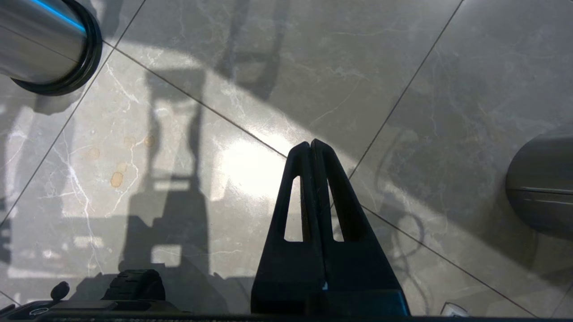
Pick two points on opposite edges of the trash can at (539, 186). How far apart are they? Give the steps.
True span ≈ 19.2 cm
Opposite edges: (539, 135), (539, 231)
Apparent span = 231 - 135 = 96 px
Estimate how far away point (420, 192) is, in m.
0.60
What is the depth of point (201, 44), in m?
0.63
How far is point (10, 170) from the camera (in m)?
0.64
